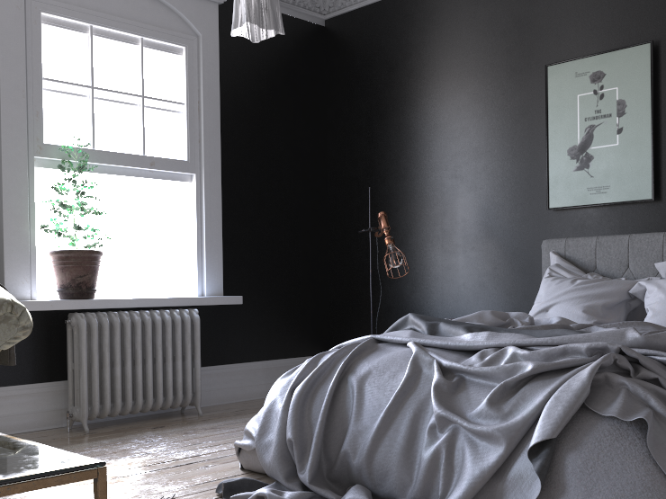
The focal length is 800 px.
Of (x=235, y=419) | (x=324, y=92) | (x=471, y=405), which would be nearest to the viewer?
(x=471, y=405)

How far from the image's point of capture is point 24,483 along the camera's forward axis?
1.68 metres

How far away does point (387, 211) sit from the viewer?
7167mm

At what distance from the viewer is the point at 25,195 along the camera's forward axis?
536 cm

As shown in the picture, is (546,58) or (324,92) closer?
(546,58)

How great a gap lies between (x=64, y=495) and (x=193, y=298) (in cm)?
259

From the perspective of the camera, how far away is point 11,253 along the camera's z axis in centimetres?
527

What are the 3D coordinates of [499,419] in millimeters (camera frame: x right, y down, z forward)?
(641, 657, 3071)

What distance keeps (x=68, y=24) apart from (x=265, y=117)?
196 centimetres

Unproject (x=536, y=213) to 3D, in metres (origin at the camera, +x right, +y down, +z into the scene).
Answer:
(1.54, -0.27, 6.14)

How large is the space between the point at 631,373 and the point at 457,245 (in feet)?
12.0

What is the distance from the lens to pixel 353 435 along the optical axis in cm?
351

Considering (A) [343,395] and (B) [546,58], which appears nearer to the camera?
(A) [343,395]

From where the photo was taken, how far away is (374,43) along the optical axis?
288 inches

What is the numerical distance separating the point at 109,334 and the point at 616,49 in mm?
4043

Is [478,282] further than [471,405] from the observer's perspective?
Yes

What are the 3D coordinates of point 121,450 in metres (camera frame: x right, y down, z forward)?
(-1.27, 1.21, 4.71)

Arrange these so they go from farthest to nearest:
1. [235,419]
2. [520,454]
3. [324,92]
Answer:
[324,92]
[235,419]
[520,454]

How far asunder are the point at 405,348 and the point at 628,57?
3020 millimetres

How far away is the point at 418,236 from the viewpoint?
6.91m

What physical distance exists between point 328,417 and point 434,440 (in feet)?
1.99

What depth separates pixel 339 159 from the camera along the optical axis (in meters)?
7.59

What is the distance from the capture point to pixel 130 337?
220 inches
